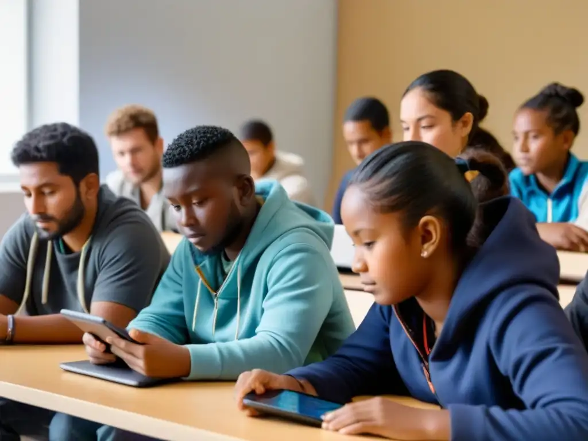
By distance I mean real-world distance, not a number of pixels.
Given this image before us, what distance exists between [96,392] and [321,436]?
0.44 m

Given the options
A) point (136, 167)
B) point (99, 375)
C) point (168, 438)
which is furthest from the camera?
point (136, 167)

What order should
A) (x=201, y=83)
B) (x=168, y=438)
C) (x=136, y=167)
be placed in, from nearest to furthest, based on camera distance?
(x=168, y=438) < (x=136, y=167) < (x=201, y=83)

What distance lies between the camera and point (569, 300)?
1.93 metres

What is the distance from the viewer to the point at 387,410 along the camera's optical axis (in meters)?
1.11

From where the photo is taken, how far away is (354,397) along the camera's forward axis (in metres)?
1.46

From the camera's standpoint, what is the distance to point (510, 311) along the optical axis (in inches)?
46.1

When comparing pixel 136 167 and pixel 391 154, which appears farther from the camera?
pixel 136 167

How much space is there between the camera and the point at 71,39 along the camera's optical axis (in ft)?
13.4

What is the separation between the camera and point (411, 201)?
48.0 inches

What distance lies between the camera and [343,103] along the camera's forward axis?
596 centimetres

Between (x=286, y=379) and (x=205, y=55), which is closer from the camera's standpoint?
(x=286, y=379)

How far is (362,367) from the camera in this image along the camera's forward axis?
1.47 m

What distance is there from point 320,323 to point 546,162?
2.13 m

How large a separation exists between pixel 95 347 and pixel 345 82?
15.3ft

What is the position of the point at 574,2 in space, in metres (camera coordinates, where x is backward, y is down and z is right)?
(-5.04, -1.34, 1.72)

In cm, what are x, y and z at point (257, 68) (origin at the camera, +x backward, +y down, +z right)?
(-526, -97, -23)

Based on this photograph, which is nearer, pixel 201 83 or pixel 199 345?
pixel 199 345

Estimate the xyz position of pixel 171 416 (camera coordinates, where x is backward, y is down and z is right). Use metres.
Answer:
(-1.22, 0.29, -0.18)

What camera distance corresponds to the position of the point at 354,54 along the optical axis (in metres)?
5.93

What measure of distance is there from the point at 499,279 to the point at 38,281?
4.41ft

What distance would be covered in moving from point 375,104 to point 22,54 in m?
1.81

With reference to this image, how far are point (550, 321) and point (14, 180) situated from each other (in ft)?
11.3
